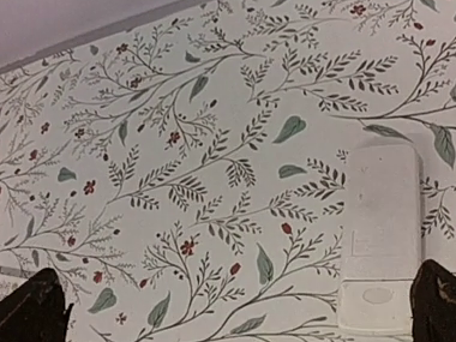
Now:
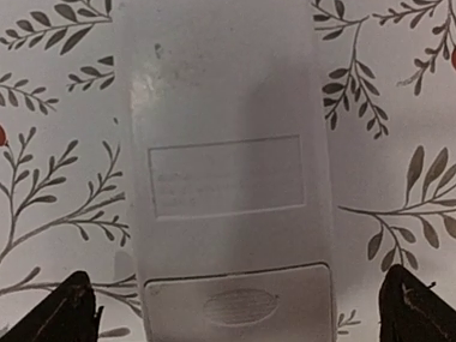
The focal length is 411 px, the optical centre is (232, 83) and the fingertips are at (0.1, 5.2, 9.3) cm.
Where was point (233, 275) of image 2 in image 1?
[377, 281]
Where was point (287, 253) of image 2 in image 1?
[399, 274]
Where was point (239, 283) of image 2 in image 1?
[378, 285]
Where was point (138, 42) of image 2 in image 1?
[353, 197]
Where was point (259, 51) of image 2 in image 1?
[396, 198]
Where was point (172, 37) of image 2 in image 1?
[365, 195]
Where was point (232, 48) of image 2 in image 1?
[386, 198]
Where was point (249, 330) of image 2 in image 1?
[379, 307]
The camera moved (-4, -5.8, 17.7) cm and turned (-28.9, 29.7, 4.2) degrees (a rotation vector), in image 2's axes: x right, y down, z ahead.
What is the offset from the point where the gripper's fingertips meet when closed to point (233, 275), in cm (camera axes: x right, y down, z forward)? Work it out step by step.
Same point in image 1: (377, 281)
Lens distortion: too large to triangulate
Depth by eye ~ 9.5 cm
Right of the camera ~ 0.0 cm
Down from the camera ~ 4.8 cm
Offset = (right, down, depth) - fingertips = (0.0, 4.8, 9.5) - (0.1, 5.2, 9.3) = (-0.1, -0.4, 0.2) cm
Would the fingertips close on that exact spot? yes
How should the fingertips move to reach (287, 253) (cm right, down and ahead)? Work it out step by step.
Same point in image 1: (399, 274)
Lens distortion: too large to triangulate
Depth by eye ~ 9.6 cm
Right of the camera ~ 1.4 cm
Down from the camera ~ 4.3 cm
Offset = (right, down, depth) - fingertips = (1.4, 4.3, 9.6) - (0.1, 5.2, 9.3) = (1.3, -0.9, 0.3) cm
Would the fingertips close on that exact spot? maybe
